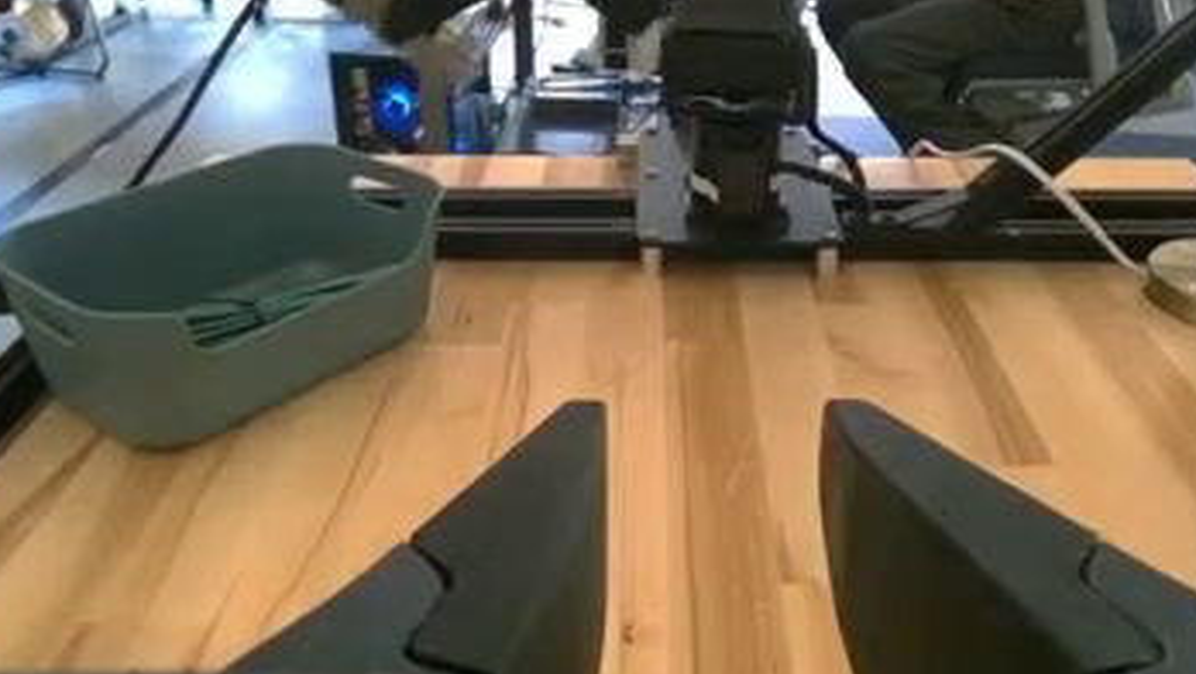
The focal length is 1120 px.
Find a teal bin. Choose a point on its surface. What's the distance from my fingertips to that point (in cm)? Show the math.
Where the fingertips would meet: at (722, 460), depth ≈ 11.0 cm
Teal bin: at (225, 318), depth ≈ 53.9 cm
Ahead = object depth - fingertip depth = 53.9 - 11.0 = 42.9 cm
Right of the fingertips ≈ -20.1 cm
Down from the fingertips ≈ 0.6 cm
Total distance = sqrt(ahead^2 + right^2 + down^2) = sqrt(42.9^2 + (-20.1)^2 + 0.6^2) = 47.4 cm
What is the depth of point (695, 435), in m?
0.53
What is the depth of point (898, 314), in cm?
63.6
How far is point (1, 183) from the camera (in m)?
3.13
